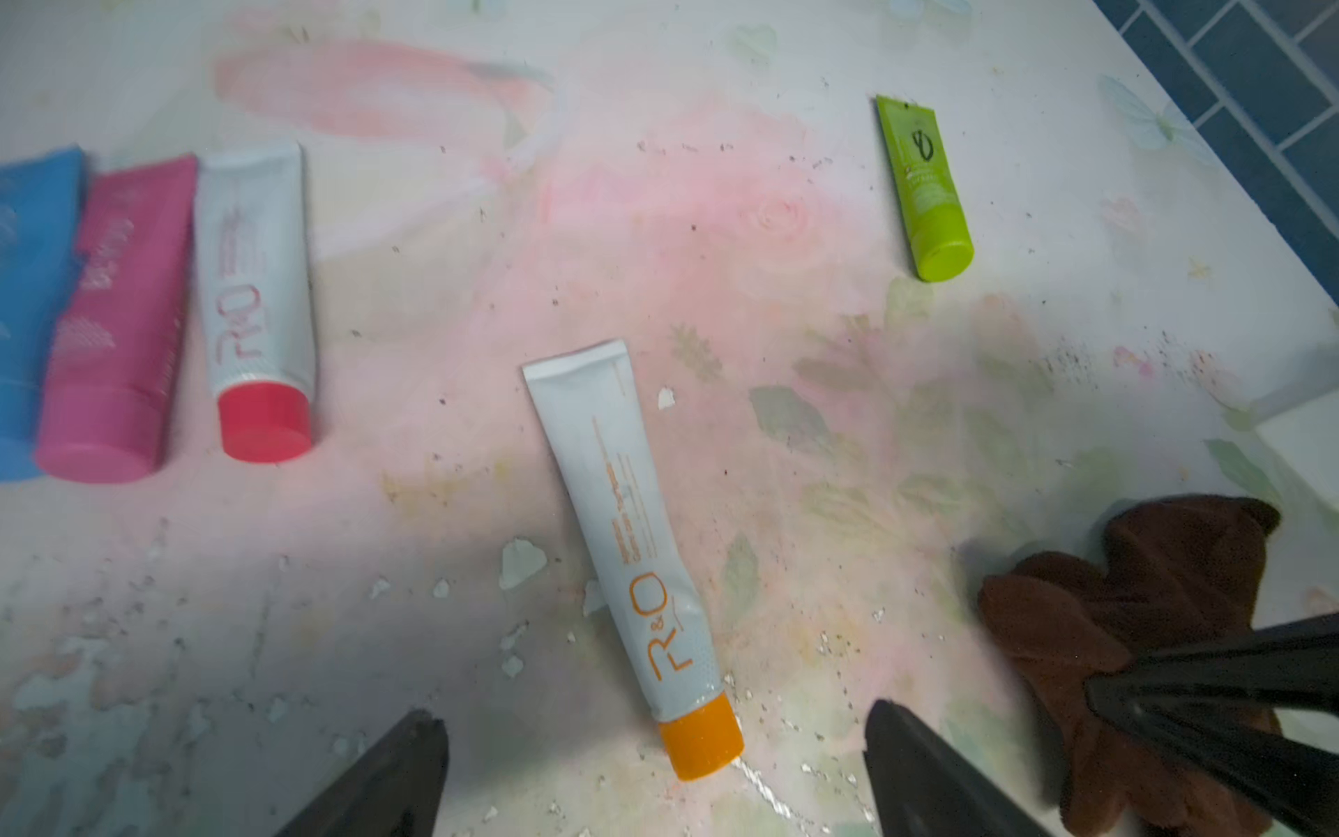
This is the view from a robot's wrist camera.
object width the orange cap - 1.1 in
Distance (the white toothpaste tube at (630, 537), the orange cap at (704, 740)) - 3.0 in
the orange cap camera depth - 6.6 in
